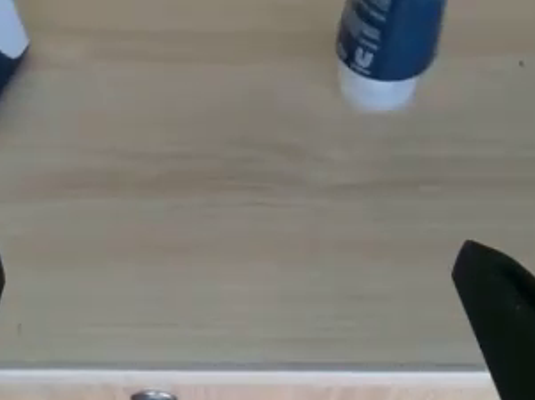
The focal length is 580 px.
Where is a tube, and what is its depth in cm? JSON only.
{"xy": [390, 32], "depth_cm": 30.4}
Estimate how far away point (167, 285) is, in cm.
30.4
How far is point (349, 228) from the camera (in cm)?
31.9
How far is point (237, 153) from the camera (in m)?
0.350
